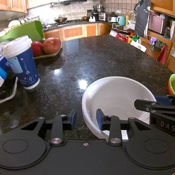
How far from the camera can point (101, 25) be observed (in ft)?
8.201

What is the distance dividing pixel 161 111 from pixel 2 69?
15.53 inches

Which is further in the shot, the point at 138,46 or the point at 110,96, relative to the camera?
the point at 138,46

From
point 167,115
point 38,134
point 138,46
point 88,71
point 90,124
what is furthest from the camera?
point 138,46

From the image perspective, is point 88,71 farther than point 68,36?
No

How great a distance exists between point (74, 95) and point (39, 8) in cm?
316.5

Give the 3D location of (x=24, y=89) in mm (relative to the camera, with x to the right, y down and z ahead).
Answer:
(-206, 4, 283)

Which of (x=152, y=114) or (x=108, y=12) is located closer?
(x=152, y=114)

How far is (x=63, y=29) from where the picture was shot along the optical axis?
2205mm

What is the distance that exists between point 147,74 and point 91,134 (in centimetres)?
29.0

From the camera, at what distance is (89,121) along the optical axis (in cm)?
12.7

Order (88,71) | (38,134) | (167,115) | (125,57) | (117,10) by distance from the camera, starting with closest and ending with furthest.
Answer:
(38,134), (167,115), (88,71), (125,57), (117,10)

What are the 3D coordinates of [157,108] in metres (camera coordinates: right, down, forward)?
(0.099, 0.029, 0.114)

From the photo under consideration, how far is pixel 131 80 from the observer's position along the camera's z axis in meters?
0.185

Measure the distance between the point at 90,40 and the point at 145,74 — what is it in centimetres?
41.4

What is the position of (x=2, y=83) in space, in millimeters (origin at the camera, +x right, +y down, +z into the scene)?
(-256, -12, 220)

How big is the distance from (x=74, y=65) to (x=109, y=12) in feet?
9.900

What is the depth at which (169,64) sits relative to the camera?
3.826 feet

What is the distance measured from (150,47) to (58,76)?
1650 mm

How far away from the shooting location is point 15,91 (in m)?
0.251

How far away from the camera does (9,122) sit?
0.192 meters

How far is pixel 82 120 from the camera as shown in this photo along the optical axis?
0.206m

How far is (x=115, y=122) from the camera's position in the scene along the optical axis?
88 mm
